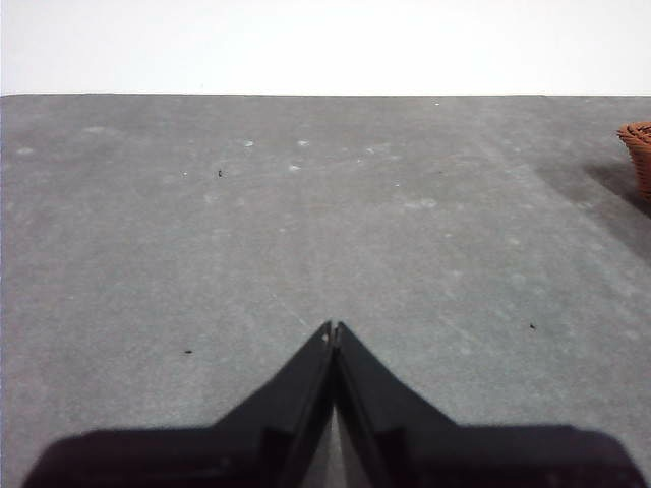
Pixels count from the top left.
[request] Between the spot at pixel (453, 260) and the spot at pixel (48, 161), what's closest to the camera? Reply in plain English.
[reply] Of the spot at pixel (453, 260) and the spot at pixel (48, 161), the lower depth value goes to the spot at pixel (453, 260).
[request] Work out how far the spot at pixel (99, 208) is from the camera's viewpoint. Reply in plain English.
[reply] Relative to the camera, the spot at pixel (99, 208) sits at a depth of 40.2 cm.
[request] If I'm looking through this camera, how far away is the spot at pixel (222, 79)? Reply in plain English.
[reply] Measured from the camera, the spot at pixel (222, 79) is 67.5 cm away.
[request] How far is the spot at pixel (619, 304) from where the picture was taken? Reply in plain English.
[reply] The distance from the camera to the spot at pixel (619, 304) is 32.7 cm.
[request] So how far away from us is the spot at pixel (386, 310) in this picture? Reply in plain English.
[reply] From the viewpoint of this photo, the spot at pixel (386, 310) is 31.0 cm away.
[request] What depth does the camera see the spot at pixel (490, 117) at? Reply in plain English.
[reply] As far as I can tell, the spot at pixel (490, 117) is 65.6 cm from the camera.
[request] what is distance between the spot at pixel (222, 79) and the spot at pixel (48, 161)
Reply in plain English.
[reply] From the spot at pixel (222, 79) to the spot at pixel (48, 161) it is 28.4 cm.
